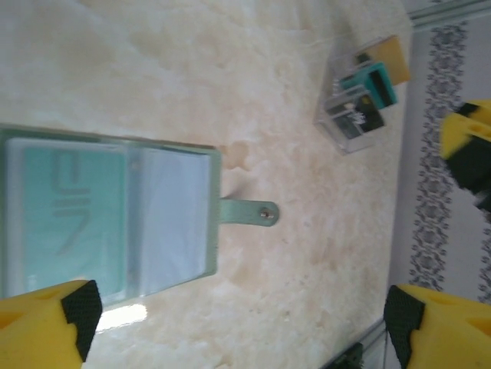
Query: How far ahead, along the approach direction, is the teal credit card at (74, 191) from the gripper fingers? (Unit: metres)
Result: 0.077
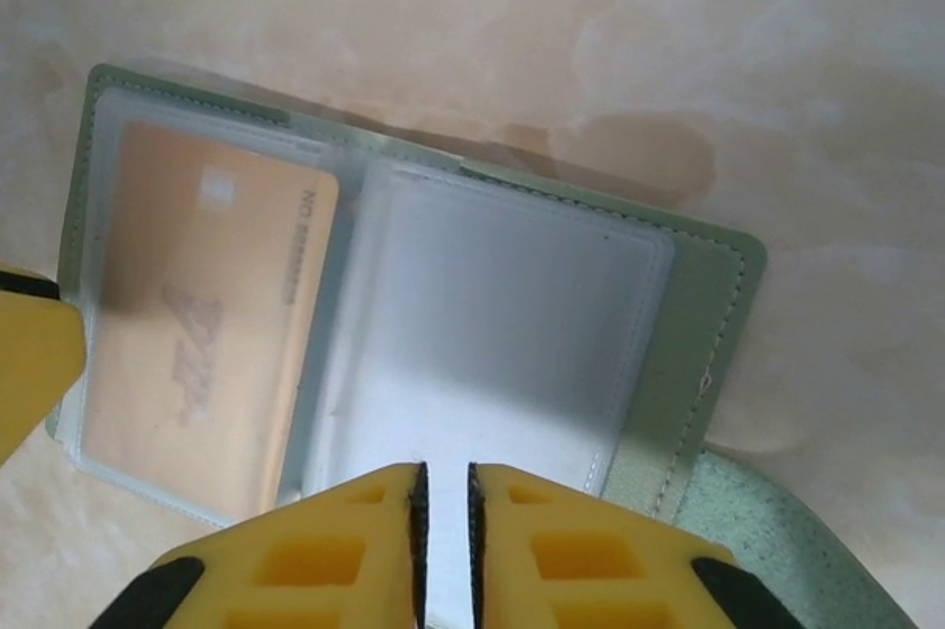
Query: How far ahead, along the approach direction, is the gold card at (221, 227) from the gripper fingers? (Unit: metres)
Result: 0.056
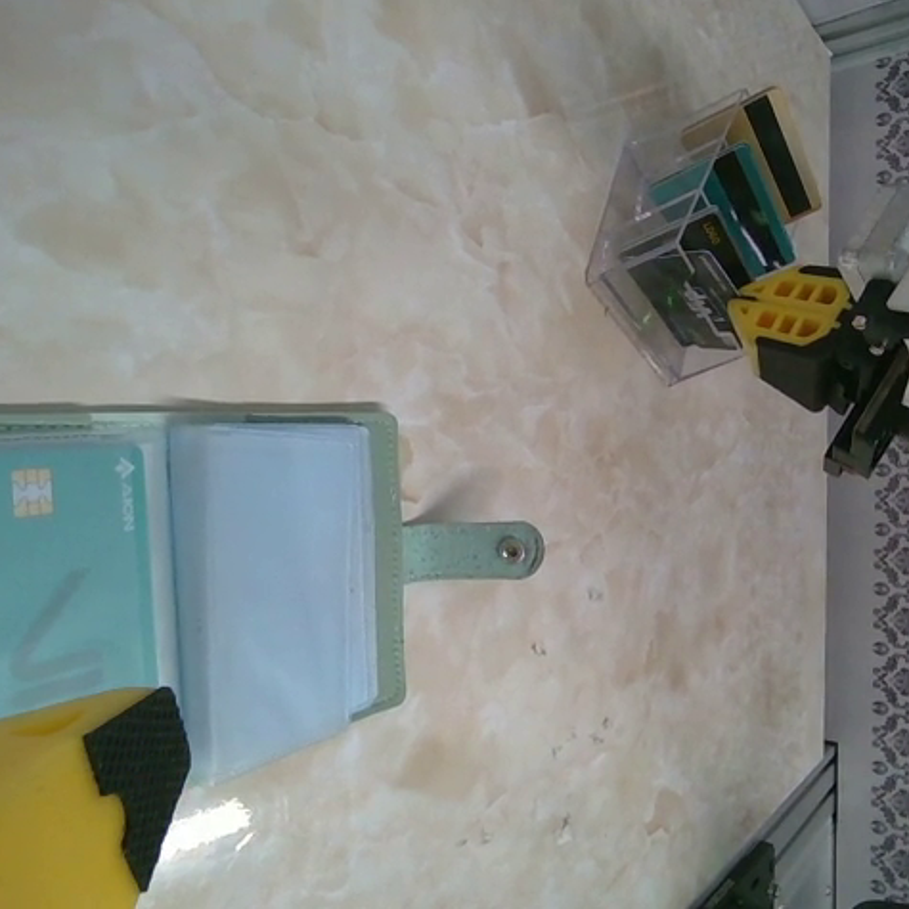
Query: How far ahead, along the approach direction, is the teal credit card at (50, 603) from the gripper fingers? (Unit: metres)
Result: 0.072
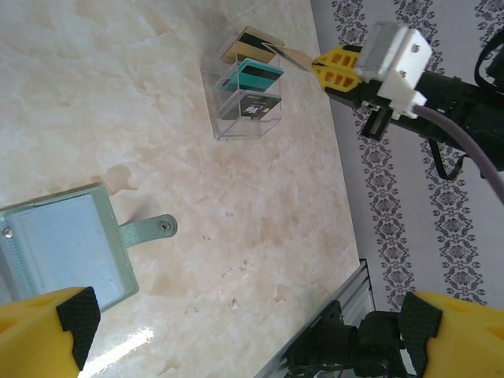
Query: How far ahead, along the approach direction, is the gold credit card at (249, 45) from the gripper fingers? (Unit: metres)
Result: 0.360
